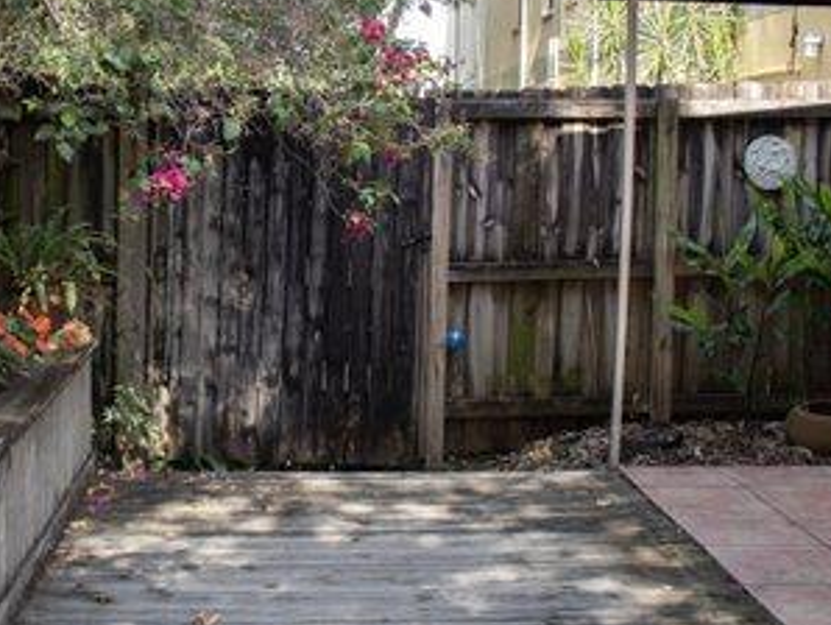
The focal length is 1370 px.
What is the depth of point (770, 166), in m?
7.203
